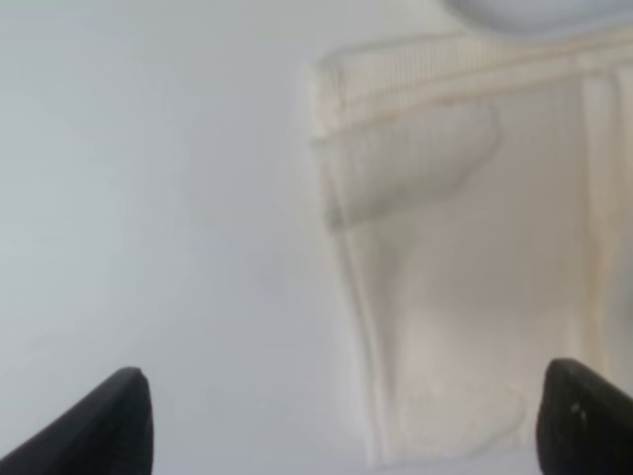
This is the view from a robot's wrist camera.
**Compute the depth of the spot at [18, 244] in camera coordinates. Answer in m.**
roughly 0.193m

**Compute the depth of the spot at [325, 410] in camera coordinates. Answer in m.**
roughly 0.206m

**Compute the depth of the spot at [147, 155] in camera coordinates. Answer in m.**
roughly 0.186m

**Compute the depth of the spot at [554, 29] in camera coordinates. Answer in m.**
roughly 0.178m

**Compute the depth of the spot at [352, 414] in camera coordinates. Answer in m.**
roughly 0.206m

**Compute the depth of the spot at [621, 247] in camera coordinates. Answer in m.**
roughly 0.188m

